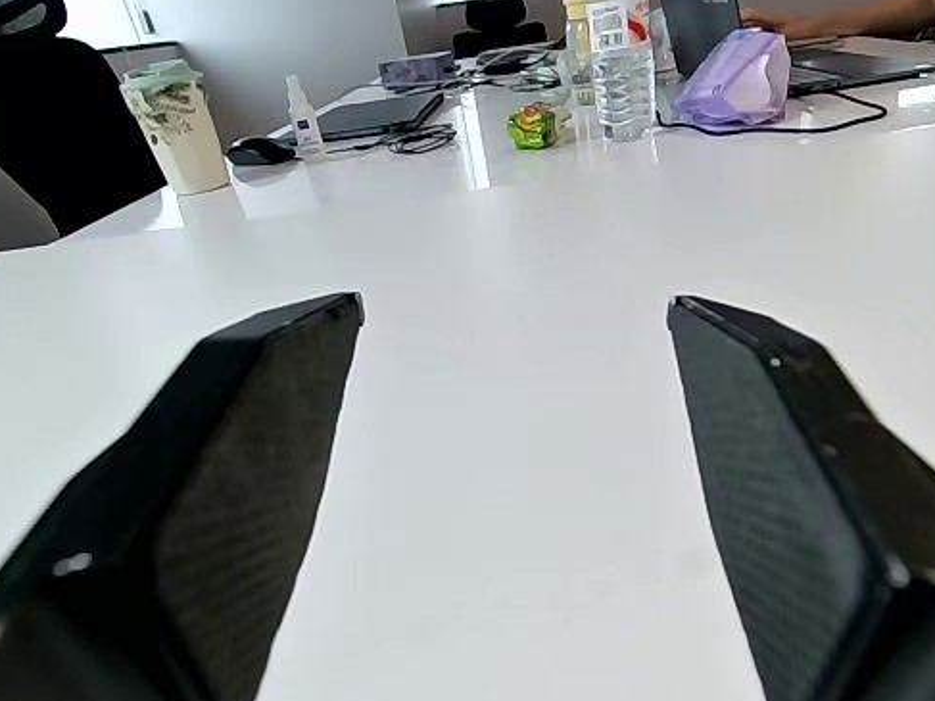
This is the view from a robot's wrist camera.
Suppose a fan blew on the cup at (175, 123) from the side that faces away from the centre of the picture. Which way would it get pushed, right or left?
right
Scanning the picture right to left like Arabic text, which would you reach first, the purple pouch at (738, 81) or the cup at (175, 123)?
the purple pouch
